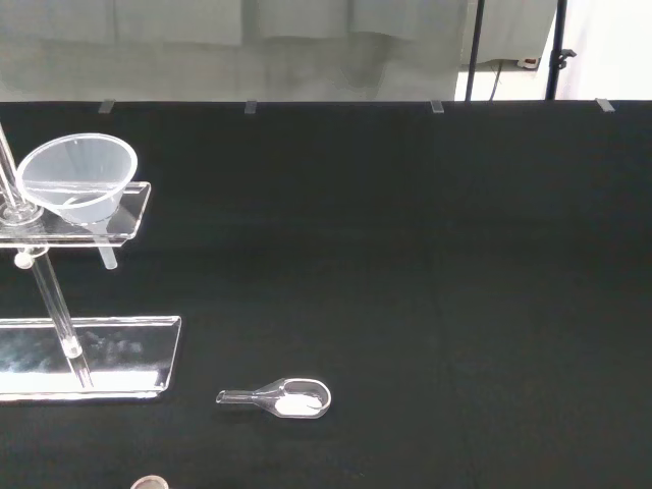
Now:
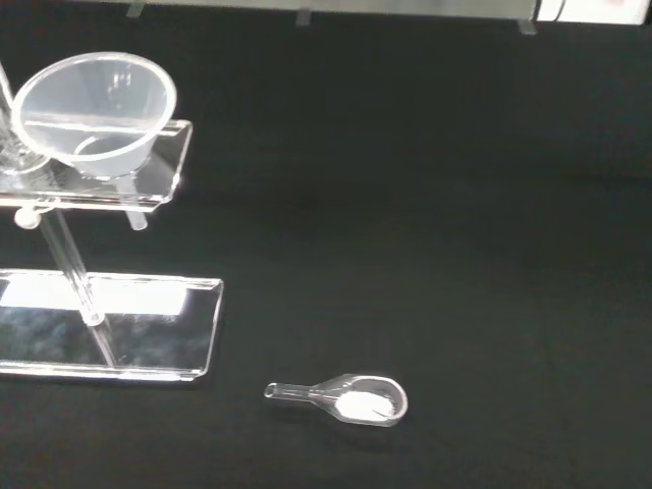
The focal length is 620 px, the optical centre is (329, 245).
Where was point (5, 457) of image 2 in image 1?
out of view
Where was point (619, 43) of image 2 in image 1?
[513, 117]
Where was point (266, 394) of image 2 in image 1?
[217, 400]
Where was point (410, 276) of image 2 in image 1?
[337, 305]
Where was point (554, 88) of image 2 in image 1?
[458, 155]
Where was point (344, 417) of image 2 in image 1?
[281, 413]
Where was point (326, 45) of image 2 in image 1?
[270, 129]
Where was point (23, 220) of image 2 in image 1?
[21, 262]
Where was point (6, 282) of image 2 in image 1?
[4, 329]
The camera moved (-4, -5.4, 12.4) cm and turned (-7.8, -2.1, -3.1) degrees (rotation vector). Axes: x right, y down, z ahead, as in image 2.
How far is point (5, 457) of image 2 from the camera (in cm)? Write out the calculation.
Same point in image 1: out of view, so can't triangulate
Depth ≈ 44.1 cm
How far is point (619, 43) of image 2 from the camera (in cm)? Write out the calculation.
Same point in image 1: (513, 117)
Lens distortion: small
Corrected for the turn = (513, 117) rotated by (7.8, 2.1, 3.1) degrees = (555, 35)
Disparity in x = 555 − 619 = -64 px
Pixels from centre = 555 − 329 = 226 px
Depth = (focal length × move right − pixels from centre × move ahead) ÷ disparity = (620 × (-4) − 226 × 12.4) ÷ (-64) = (-2480 − 2802.4) ÷ (-64) = -5282.4 ÷ (-64) = 82.5 cm
